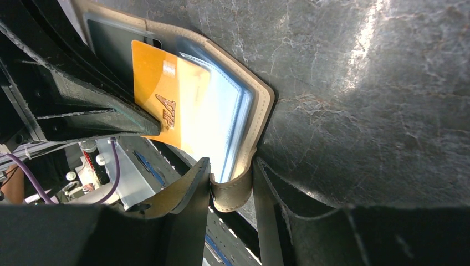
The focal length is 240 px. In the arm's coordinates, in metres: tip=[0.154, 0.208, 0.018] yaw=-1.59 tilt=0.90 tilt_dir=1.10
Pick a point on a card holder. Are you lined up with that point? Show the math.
Card holder: pixel (232, 191)
Where the gripper would land if it went straight down: (238, 158)
Offset right in the picture ≈ 0.012 m (as if seen from straight overhead; perspective puts the point's pixel left of the landing spot)
Offset up in the picture ≈ -0.010 m
Picture right, in the arm's axes = (cos(yaw), sin(yaw)) = (cos(-1.59), sin(-1.59)) = (-0.019, -1.000)
Picture up, in the arm's axes = (-sin(yaw), cos(yaw)) = (1.000, -0.019)
Move = offset right × picture right + offset up × picture up = 0.012 × (-0.019, -1.000) + (-0.010) × (1.000, -0.019) = (-0.010, -0.012) m
Target = tip + move = (0.154, 0.208) + (-0.010, -0.012) = (0.144, 0.196) m
Distance to move = √((-0.010)² + (-0.012)²) = 0.016 m
Lined up (within 0.02 m)? 0.016 < 0.02, so yes
